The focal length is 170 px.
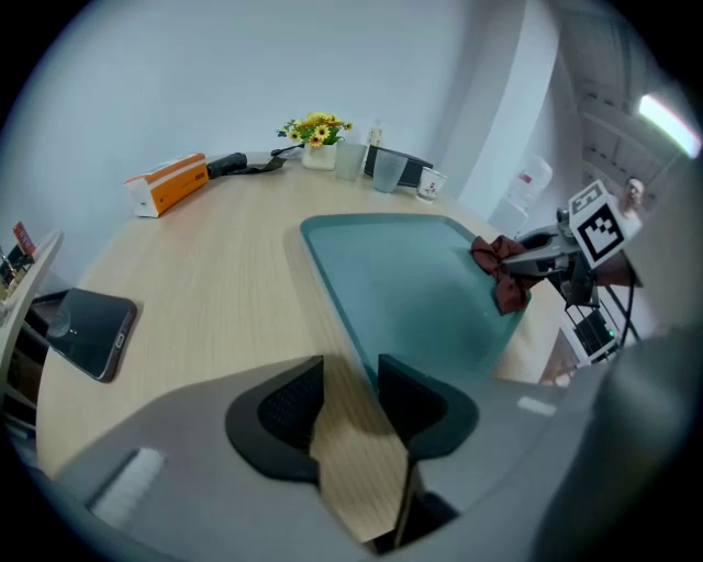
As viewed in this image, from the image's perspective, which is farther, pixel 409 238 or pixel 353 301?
pixel 409 238

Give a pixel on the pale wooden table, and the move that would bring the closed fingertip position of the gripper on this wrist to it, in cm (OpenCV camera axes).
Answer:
(221,295), offset (-12.1, -3.9, 1.2)

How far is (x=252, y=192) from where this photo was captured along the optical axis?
0.27m

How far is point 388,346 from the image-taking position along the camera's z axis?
0.12 metres

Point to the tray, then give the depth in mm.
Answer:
(406, 291), 168 mm

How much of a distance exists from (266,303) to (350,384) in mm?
91

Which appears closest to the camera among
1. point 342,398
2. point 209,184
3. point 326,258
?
point 342,398

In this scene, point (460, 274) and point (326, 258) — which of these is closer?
point (326, 258)

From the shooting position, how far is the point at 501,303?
17.9 cm

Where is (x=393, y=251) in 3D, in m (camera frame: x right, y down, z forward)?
(0.056, -0.037, 0.213)

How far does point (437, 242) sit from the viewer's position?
0.27 meters

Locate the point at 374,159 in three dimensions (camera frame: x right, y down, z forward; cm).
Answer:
(7.5, -39.2, 46.9)

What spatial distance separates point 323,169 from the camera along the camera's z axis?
0.44 m

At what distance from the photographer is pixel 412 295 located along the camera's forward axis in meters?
0.17

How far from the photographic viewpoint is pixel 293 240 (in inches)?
7.50

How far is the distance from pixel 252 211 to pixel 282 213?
0.163ft

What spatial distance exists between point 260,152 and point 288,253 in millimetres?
744

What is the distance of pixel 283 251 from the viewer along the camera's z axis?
17.4 cm

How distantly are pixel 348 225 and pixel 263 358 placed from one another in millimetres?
200
